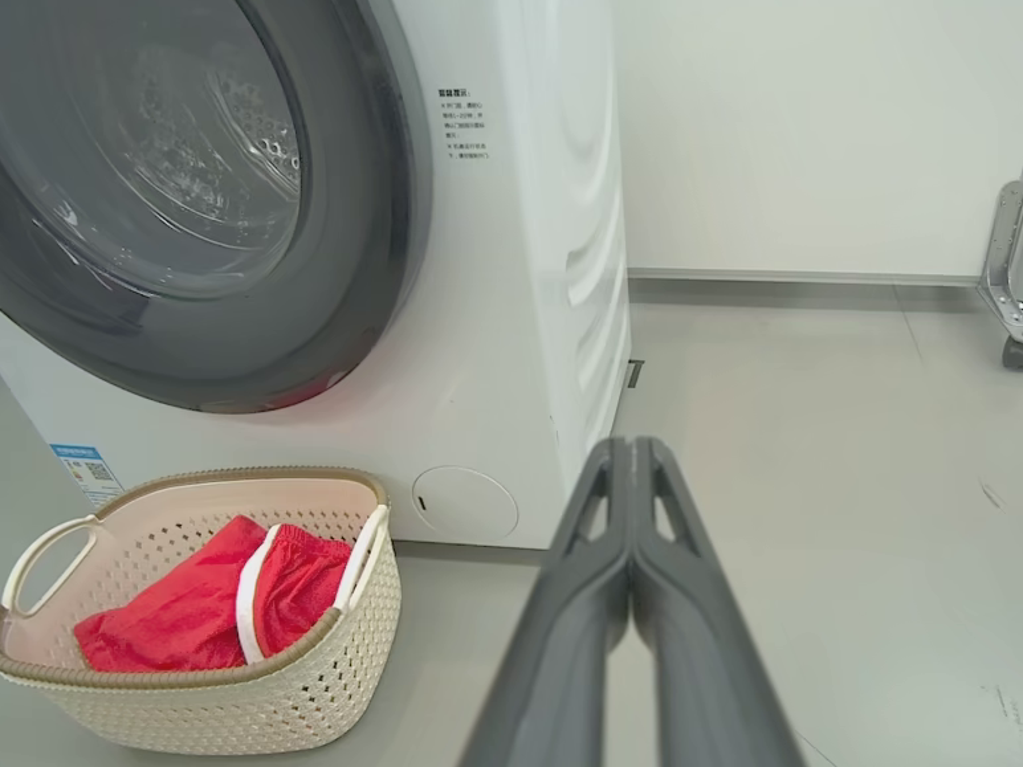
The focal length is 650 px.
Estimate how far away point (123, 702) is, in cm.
45.6
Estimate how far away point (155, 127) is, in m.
0.488
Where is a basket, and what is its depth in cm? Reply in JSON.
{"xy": [277, 705], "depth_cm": 46.3}
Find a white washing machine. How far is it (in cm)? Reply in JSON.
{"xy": [241, 131], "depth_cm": 47.1}
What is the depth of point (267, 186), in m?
0.491
